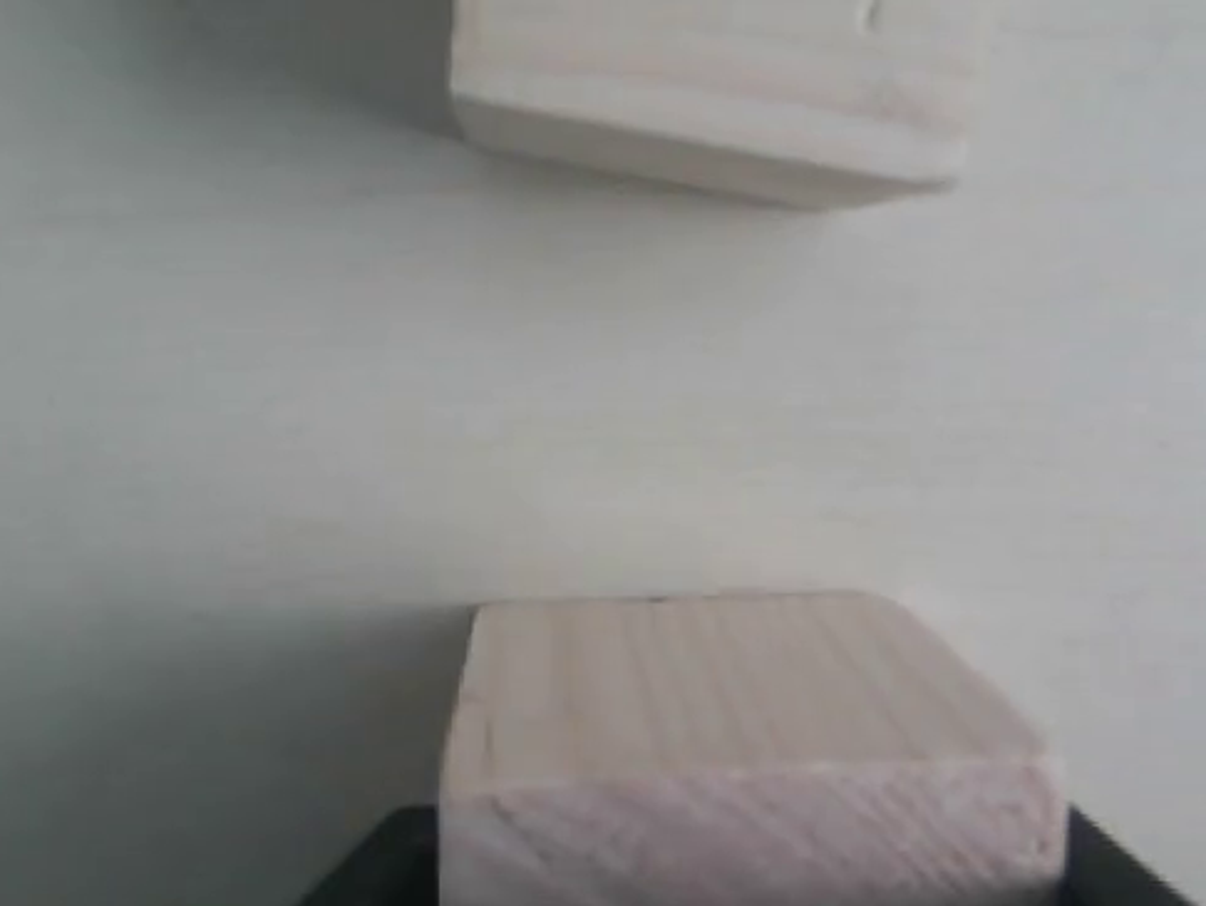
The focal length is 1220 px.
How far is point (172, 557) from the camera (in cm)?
13.4
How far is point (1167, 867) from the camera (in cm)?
15.7
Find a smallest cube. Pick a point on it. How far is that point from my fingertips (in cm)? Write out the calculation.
Where the fingertips would meet: pixel (714, 891), depth: about 12.0 cm
Smallest cube: pixel (703, 103), depth: about 9.3 cm
Ahead = object depth - fingertip depth = 9.3 - 12.0 = -2.7 cm
Right of the fingertips: about -0.1 cm
Down from the fingertips: about -6.7 cm
Distance = sqrt(ahead^2 + right^2 + down^2) = sqrt((-2.7)^2 + (-0.1)^2 + (-6.7)^2) = 7.2 cm
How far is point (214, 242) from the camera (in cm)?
12.8
